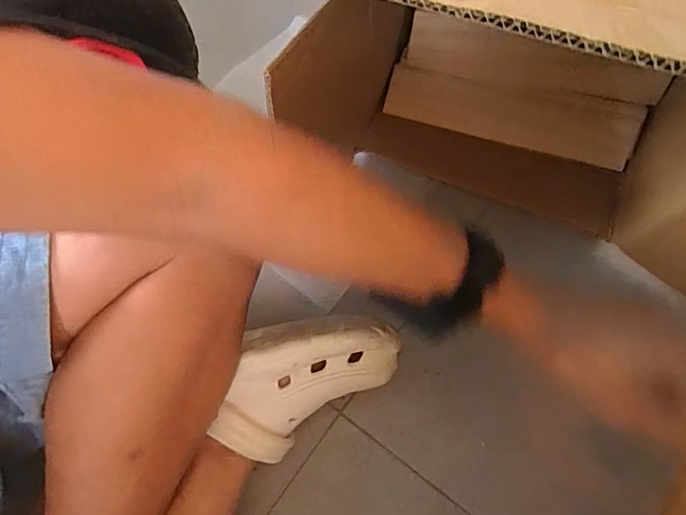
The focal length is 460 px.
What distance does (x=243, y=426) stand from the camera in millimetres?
394

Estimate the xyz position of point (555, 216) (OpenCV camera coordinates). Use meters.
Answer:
(0.250, -0.048, 0.540)

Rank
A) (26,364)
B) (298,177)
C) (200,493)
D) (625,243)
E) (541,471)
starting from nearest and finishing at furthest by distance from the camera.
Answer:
(298,177) < (26,364) < (200,493) < (541,471) < (625,243)

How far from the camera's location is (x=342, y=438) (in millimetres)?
466

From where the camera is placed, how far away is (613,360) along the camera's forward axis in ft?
0.97

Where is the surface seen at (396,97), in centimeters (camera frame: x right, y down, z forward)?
(6.8, -20.3, 58.5)

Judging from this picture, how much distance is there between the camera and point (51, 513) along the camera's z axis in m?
0.33

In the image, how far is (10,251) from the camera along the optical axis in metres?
0.29

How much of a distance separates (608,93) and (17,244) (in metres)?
0.60

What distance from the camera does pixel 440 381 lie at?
47.8 cm

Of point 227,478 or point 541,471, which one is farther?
point 541,471

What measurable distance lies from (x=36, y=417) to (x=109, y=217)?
21.9cm

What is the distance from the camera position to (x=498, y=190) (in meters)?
0.55

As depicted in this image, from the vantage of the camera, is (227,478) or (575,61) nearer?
(227,478)

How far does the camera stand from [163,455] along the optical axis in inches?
13.24

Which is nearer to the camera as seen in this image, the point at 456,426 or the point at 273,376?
the point at 273,376

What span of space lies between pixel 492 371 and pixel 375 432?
13.5 cm

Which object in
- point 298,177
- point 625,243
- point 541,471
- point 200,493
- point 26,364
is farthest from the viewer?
point 625,243

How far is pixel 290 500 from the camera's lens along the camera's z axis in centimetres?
44.4

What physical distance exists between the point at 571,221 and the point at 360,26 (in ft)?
1.07

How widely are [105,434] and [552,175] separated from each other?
53.5 centimetres

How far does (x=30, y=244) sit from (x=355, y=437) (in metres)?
0.33

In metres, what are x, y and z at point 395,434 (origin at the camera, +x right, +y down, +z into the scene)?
(0.054, 0.180, 0.468)
